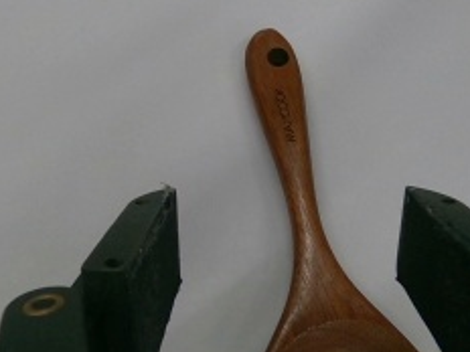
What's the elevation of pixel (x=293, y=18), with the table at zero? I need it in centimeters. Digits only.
0.0
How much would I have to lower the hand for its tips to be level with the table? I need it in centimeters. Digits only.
6.3
